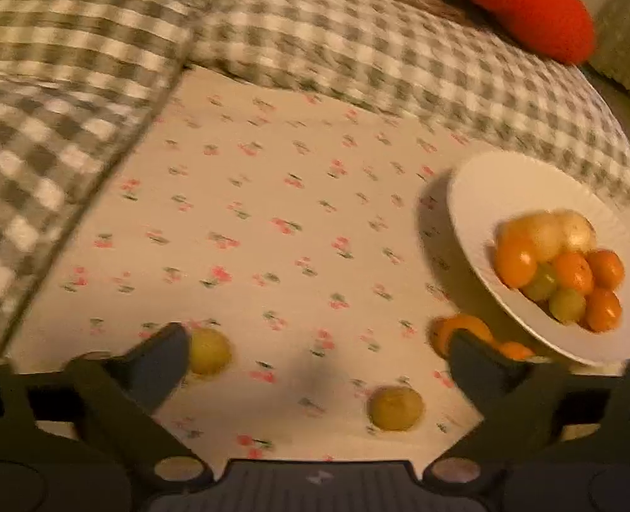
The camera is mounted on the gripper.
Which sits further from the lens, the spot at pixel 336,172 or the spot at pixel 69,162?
the spot at pixel 336,172
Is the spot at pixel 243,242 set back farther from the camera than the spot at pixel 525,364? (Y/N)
Y
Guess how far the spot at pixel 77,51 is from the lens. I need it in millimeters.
Somewhere near 305 mm.
